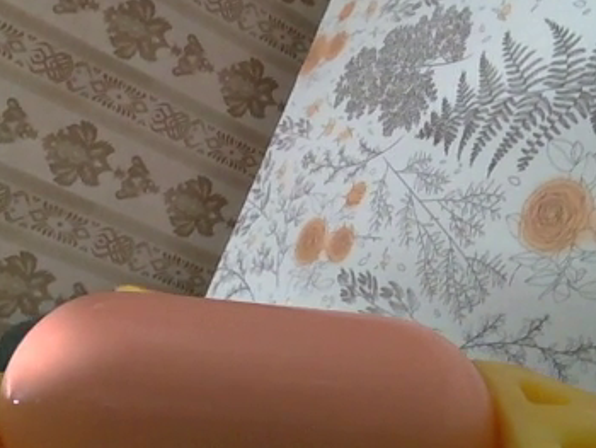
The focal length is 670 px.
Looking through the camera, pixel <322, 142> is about 574 mm away.
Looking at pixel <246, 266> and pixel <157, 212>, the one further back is pixel <157, 212>.
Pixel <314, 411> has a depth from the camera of 69 mm.
